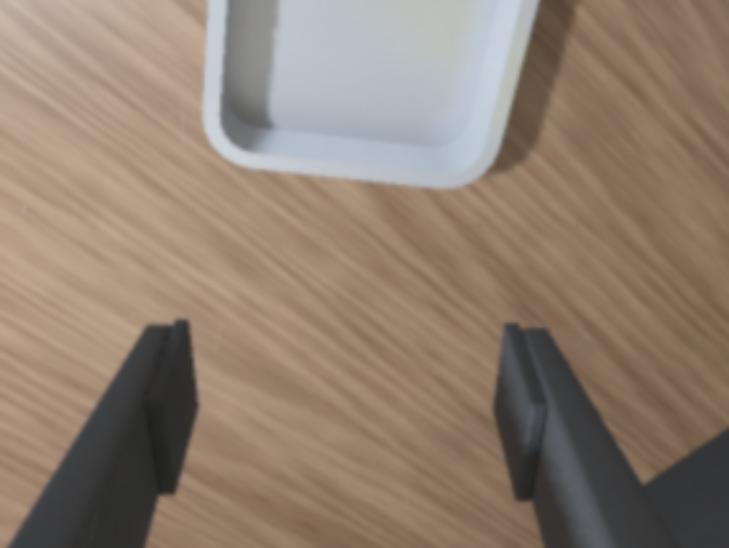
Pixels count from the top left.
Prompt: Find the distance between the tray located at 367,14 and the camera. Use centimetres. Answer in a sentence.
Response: The distance from the camera to the tray located at 367,14 is 34.0 cm.

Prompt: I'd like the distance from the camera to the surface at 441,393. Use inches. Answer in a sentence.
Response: From the lens, the surface at 441,393 is about 18.9 in away.

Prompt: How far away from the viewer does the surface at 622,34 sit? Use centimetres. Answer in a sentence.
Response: In camera coordinates, the surface at 622,34 has a depth of 35.9 cm.

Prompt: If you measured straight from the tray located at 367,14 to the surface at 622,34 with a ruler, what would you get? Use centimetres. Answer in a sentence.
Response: Going straight from the tray located at 367,14 to the surface at 622,34 covers 13.0 cm.

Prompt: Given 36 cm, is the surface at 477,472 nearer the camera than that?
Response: Nope

